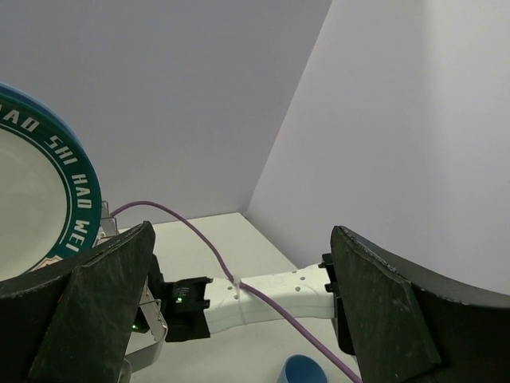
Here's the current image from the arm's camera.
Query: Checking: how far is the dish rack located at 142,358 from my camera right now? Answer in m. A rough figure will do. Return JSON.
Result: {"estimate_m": 0.24}
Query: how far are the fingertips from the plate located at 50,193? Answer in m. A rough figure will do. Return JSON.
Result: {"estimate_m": 0.22}
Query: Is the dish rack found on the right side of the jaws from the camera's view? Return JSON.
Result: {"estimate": false}
